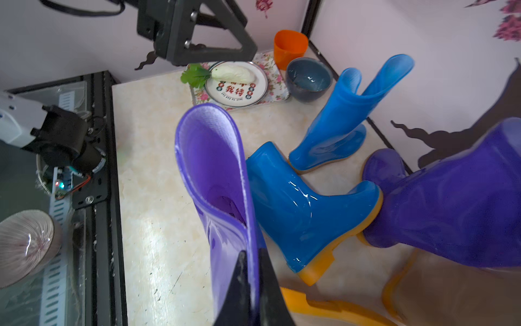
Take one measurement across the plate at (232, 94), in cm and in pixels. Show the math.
True size ≈ 19.3 cm
Opposite edges: (205, 84), (267, 84)
Size in the image = 267 - 205 = 62 px
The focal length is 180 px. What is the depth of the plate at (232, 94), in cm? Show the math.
Depth = focal length × true size / size in the image = 180 × 19.3 / 62 = 56.0 cm
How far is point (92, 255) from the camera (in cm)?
36.6
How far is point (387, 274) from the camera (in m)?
0.384
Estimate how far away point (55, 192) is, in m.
0.397
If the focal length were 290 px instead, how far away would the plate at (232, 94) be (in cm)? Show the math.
Depth = focal length × true size / size in the image = 290 × 19.3 / 62 = 90.3 cm
